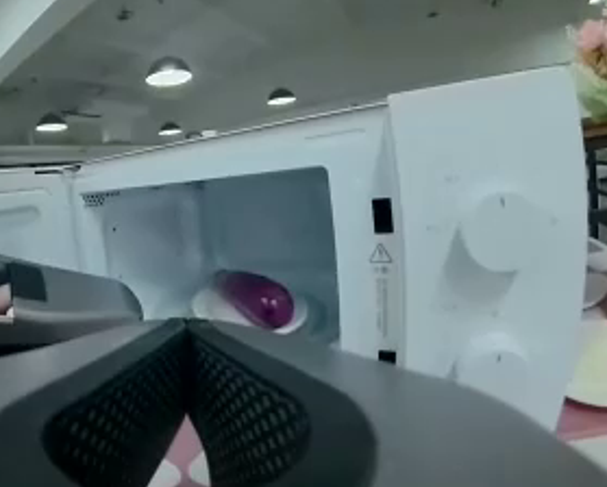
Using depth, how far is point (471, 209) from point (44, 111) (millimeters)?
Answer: about 5784 mm
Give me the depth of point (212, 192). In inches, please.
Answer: about 21.3 in
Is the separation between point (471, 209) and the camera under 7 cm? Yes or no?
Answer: no
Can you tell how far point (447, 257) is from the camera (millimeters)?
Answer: about 176 mm
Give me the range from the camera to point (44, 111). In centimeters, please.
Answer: about 376.9 cm
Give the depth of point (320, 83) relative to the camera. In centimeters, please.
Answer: about 478.5 cm
